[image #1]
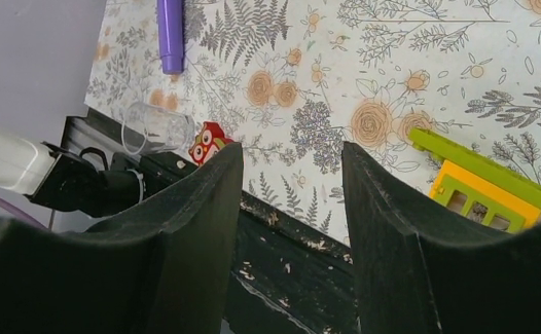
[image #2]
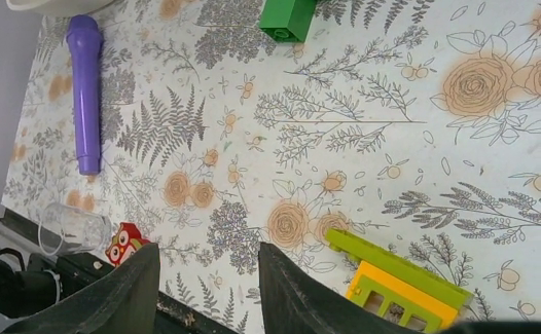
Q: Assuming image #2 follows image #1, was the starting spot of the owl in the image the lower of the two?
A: No
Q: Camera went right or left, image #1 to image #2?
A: Right
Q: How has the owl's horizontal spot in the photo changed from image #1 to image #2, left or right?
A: Left
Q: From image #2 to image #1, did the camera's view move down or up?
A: Down
